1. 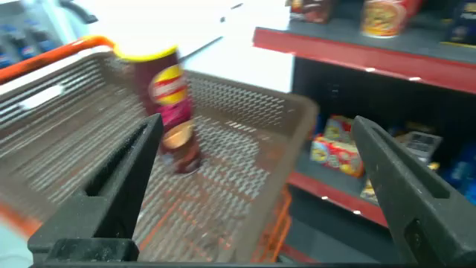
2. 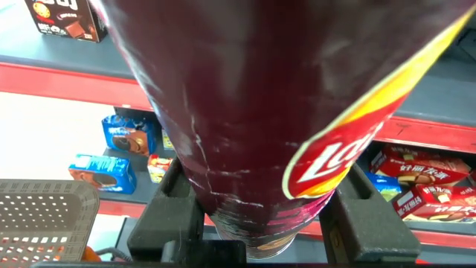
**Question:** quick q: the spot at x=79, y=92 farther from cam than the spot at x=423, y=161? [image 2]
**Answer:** no

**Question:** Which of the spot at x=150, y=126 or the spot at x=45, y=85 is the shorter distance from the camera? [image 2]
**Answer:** The spot at x=45, y=85 is nearer.

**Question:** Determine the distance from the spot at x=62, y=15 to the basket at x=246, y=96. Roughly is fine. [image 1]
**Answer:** About 1455 millimetres apart.

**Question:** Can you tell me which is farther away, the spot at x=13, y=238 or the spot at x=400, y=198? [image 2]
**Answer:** The spot at x=400, y=198 is further away.

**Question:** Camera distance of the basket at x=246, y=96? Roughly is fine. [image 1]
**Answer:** I'd say 448 millimetres.

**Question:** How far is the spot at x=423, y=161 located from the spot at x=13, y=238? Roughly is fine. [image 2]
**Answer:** The distance is about 892 millimetres.

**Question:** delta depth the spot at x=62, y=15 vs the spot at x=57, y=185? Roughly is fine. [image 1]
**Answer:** It's 959 millimetres farther away.

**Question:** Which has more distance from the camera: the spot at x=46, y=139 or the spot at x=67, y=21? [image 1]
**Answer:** That would be the spot at x=67, y=21.

